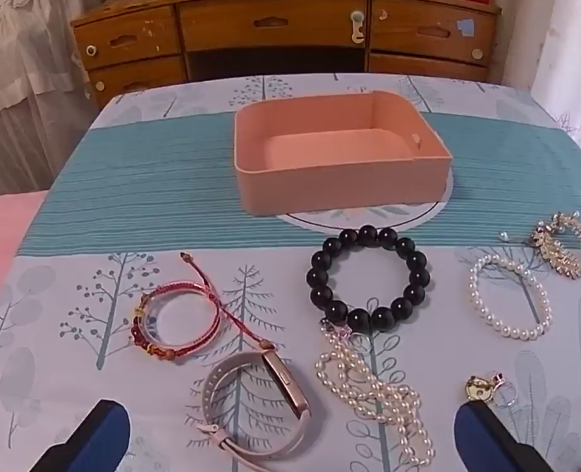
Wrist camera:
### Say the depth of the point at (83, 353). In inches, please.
Estimated at 9.4 in.

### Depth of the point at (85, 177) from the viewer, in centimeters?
The point at (85, 177) sits about 39.2 cm away.

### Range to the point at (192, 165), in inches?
Approximately 15.1 in.

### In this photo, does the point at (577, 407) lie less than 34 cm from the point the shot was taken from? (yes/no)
Yes.

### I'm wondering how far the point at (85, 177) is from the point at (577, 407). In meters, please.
Best guess: 0.501 m.

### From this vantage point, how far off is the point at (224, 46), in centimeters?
Somewhere near 95.6 cm.

